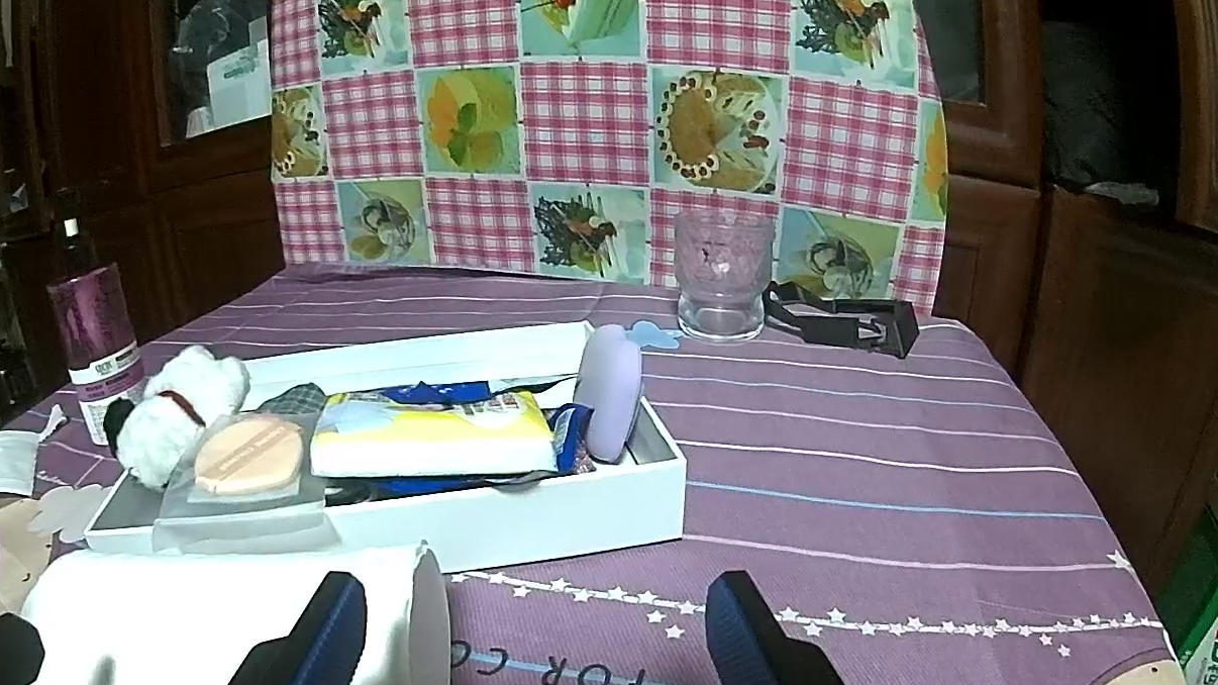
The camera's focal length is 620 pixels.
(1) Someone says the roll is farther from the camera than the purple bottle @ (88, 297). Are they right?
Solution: no
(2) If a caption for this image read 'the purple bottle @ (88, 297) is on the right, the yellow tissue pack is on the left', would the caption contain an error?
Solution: yes
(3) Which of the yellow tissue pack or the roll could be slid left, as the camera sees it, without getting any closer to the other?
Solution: the roll
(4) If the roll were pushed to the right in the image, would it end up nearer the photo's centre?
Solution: yes
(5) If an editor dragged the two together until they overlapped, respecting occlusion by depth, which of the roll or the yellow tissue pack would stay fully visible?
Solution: the roll
